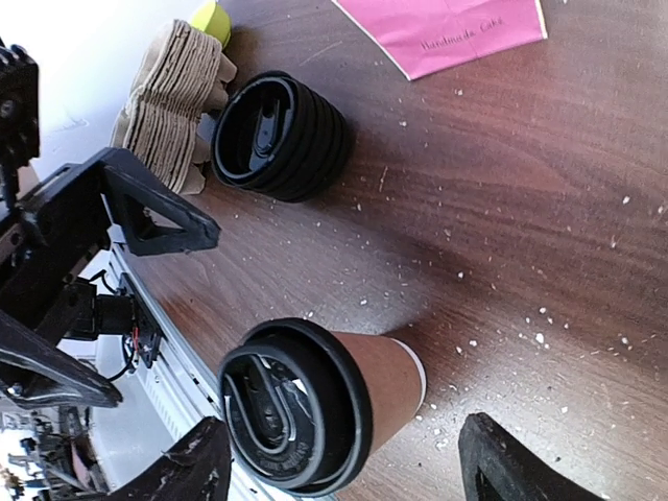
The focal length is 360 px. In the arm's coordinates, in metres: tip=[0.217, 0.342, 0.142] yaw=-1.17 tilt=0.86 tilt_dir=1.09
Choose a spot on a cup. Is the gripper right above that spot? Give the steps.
Cup: at (314, 397)
Going straight down, the gripper lands at: (470, 375)
Offset right in the image ≈ -0.030 m
Offset up in the image ≈ 0.005 m (measured parallel to the ground, though from here the point appears below the landing spot)
Image right, in the arm's axes = (cos(yaw), sin(yaw)) = (cos(-1.17), sin(-1.17)) = (0.390, -0.921)
Image up, in the arm's axes = (-sin(yaw), cos(yaw)) = (0.921, 0.390)
Move = offset right · image right + offset up · image up = -0.030 · (0.390, -0.921) + 0.005 · (0.921, 0.390) = (-0.007, 0.030) m
Goal = tip + move = (0.217, 0.342) + (-0.007, 0.030) = (0.210, 0.372) m
Distance to move = √((-0.007)² + 0.030²) = 0.031 m
Lined up (within 0.02 m)? 0.031 ≥ 0.02, so no
